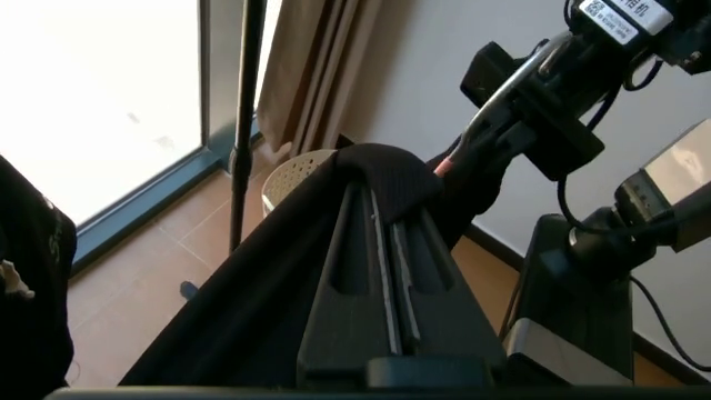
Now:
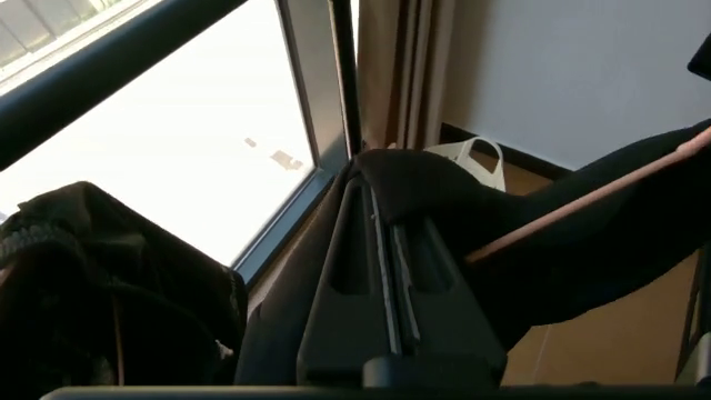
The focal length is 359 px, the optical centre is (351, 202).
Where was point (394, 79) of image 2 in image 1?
[304, 76]
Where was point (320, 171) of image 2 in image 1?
[206, 151]
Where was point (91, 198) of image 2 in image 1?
out of view
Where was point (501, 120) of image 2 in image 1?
[393, 145]
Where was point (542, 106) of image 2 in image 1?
[429, 139]
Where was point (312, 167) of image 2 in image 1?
[199, 146]
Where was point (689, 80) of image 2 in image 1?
hidden
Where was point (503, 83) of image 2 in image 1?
[401, 111]
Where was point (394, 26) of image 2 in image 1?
[315, 21]
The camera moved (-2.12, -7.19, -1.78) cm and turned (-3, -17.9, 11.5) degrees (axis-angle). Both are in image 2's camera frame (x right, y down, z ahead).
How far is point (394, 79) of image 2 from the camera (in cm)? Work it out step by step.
In image 1: (304, 76)
Lens distortion: small
With the camera's turn undone = (304, 76) rotated by (3, 17.9, -11.5) degrees = (390, 56)
Parallax in y = 56 − 79 = -23 px
Pixels from centre = 56 − 202 = -146 px
Depth = (focal length × move down − pixels from centre × move ahead) / parallax = (359 × (-7.19) − (-146) × (-1.78)) / (-23) = (-2581.21 − 259.88) / (-23) = -2841.09 / (-23) = 123.5 cm
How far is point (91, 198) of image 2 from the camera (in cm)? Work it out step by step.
In image 1: out of view, so can't triangulate
Depth ≈ 33.4 cm
